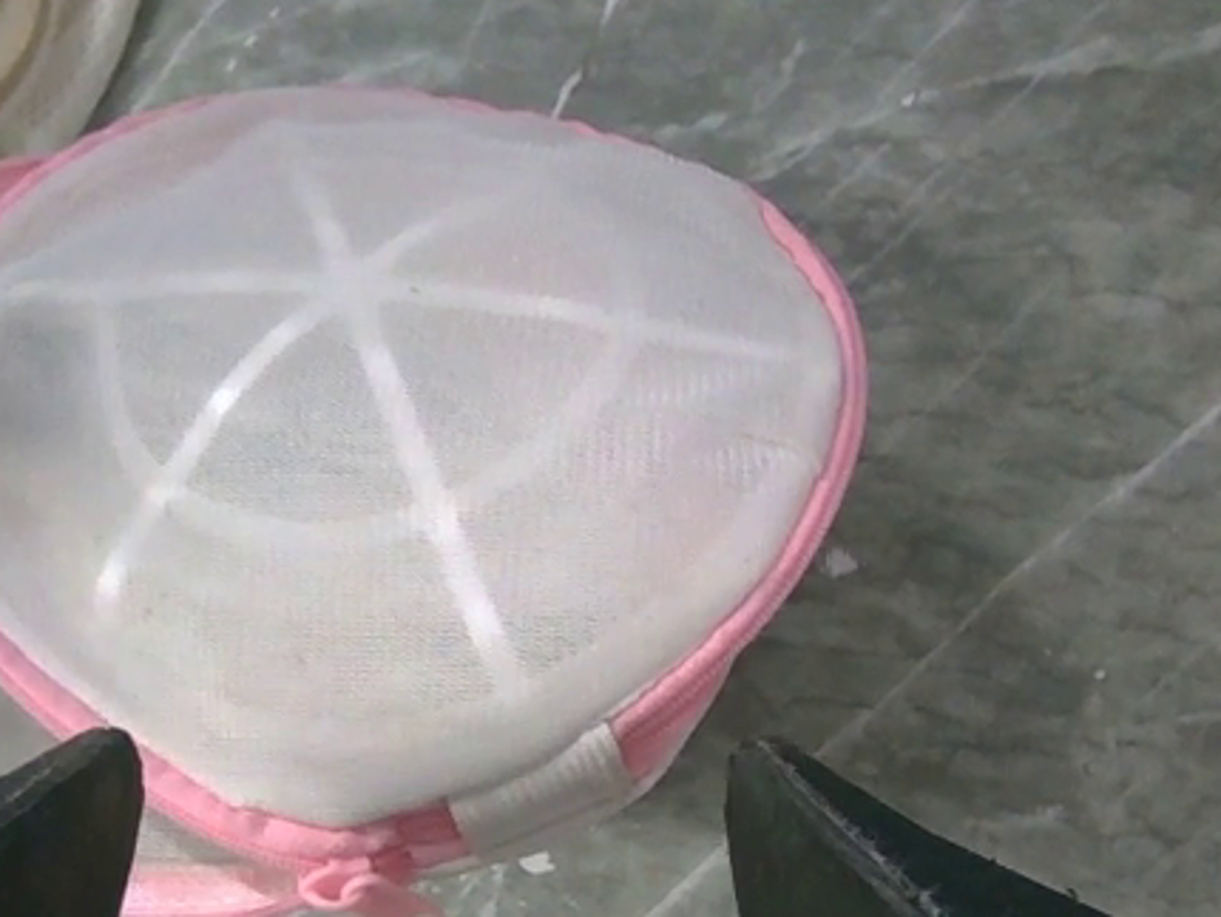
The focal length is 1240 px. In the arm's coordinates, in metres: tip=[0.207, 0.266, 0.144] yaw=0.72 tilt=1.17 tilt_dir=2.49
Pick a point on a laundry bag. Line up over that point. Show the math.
Laundry bag: pixel (310, 452)
Going straight down, the gripper lands at: (502, 783)
Offset right in the picture ≈ -0.026 m
Offset up in the picture ≈ 0.049 m
Picture right, in the arm's axes = (cos(yaw), sin(yaw)) = (cos(0.72), sin(0.72)) = (0.752, 0.659)
Picture up, in the arm's axes = (-sin(yaw), cos(yaw)) = (-0.659, 0.752)
Move = offset right × picture right + offset up × picture up = -0.026 × (0.752, 0.659) + 0.049 × (-0.659, 0.752) = (-0.052, 0.020) m
Target = tip + move = (0.207, 0.266) + (-0.052, 0.020) = (0.155, 0.286) m
Length of the move = √((-0.052)² + 0.020²) = 0.056 m
Lined up before the move (within 0.02 m)? 0.056 ≥ 0.02, so no
